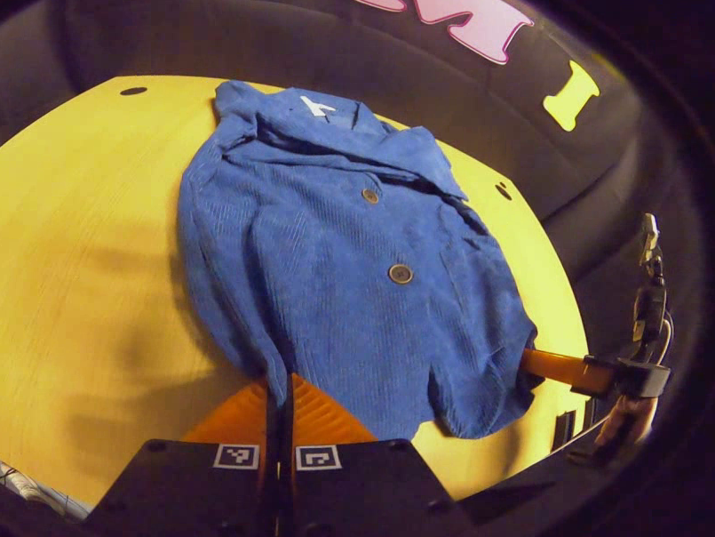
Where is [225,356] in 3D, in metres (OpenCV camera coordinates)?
(-0.077, 0.060, 0.149)

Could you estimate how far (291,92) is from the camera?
447mm

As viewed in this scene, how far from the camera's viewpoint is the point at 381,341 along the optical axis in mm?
181

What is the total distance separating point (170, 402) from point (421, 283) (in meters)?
0.202

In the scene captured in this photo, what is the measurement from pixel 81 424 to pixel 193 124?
0.391 meters

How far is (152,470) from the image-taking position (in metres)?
0.045

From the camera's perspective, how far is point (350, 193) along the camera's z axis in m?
0.273

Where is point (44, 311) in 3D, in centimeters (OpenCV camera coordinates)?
(-20.6, 3.1, 10.0)

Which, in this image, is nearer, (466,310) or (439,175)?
(466,310)

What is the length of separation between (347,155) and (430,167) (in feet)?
0.415

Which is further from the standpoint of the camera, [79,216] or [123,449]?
[79,216]

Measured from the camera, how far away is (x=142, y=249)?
16.4 centimetres

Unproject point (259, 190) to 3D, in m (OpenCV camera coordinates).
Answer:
(-0.080, -0.077, 0.225)

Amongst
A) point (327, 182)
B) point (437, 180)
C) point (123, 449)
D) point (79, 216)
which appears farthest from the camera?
point (437, 180)

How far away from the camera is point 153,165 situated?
0.217 meters

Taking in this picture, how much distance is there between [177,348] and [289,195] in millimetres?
169

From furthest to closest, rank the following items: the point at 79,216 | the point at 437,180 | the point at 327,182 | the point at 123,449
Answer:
the point at 437,180
the point at 327,182
the point at 79,216
the point at 123,449

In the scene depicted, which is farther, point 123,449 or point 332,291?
point 332,291

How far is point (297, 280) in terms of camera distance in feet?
0.591

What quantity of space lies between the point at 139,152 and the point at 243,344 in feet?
0.895

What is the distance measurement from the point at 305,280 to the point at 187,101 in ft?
1.364

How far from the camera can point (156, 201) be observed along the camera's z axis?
194mm

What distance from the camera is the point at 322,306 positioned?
180mm
